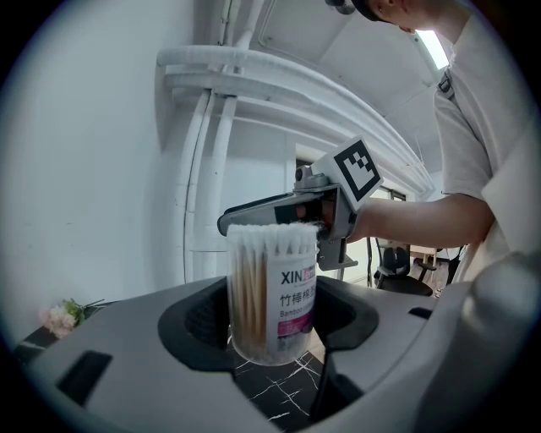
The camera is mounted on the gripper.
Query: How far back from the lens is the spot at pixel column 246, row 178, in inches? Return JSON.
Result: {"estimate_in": 39.9}
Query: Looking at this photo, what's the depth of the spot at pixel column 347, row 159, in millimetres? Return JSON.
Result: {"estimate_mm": 117}
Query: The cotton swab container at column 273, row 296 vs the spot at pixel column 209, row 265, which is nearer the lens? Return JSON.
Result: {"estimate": "cotton swab container at column 273, row 296"}
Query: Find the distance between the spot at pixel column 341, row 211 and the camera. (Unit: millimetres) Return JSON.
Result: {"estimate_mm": 121}
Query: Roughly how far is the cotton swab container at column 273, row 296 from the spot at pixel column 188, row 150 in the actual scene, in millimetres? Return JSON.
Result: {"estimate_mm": 904}
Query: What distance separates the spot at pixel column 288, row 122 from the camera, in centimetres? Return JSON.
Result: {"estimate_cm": 115.4}
